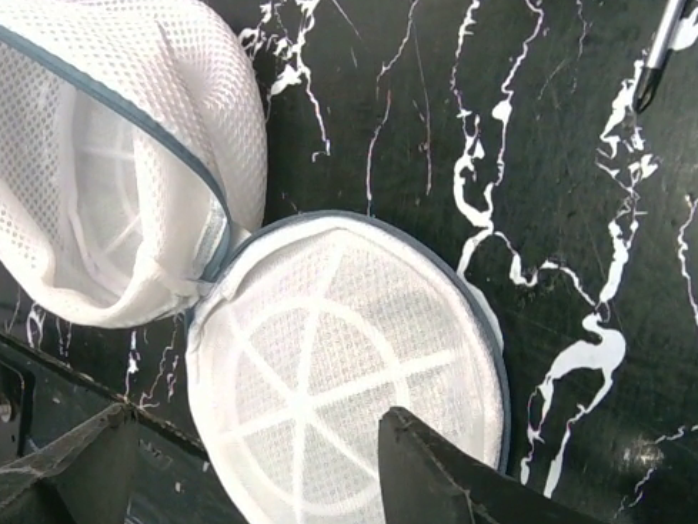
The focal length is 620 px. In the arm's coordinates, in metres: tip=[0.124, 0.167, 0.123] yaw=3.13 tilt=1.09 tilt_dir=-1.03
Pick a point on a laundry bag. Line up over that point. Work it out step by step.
Laundry bag: pixel (52, 59)
Going straight down, the gripper lands at: (459, 389)
Error right in the image: about -0.122 m
Error up in the image: about 0.128 m
Image right, in the arm's axes = (cos(yaw), sin(yaw)) = (cos(3.13), sin(3.13)) = (-1.000, 0.012)
Image up, in the arm's axes = (-sin(yaw), cos(yaw)) = (-0.012, -1.000)
Move = error right * image right + error up * image up = -0.122 * (-1.000, 0.012) + 0.128 * (-0.012, -1.000) = (0.120, -0.129) m
Target = tip + move = (0.124, 0.167) + (0.120, -0.129) = (0.244, 0.038) m
Length of the move = sqrt(0.120^2 + (-0.129)^2) = 0.176 m
Already lined up (within 0.02 m)? 0.176 >= 0.02, so no
